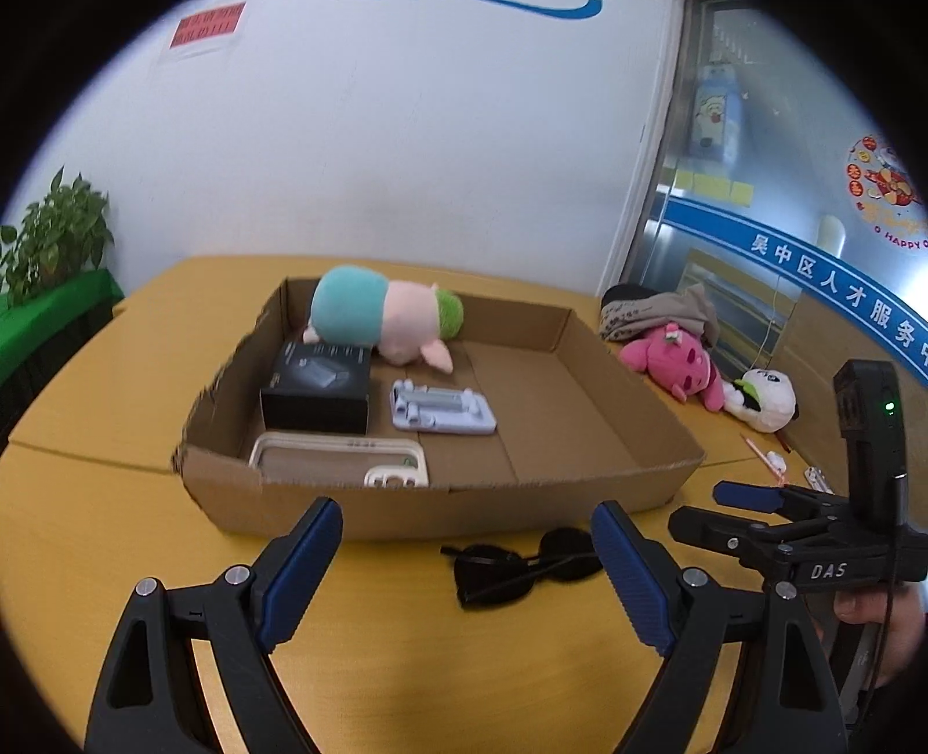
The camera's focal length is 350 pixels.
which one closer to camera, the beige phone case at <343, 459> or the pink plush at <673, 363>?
beige phone case
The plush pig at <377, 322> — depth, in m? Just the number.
0.389
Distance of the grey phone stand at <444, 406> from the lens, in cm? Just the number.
36.2
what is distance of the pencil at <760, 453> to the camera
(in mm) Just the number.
472
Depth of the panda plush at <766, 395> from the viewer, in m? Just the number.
0.515
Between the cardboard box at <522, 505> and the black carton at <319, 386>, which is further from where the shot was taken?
black carton
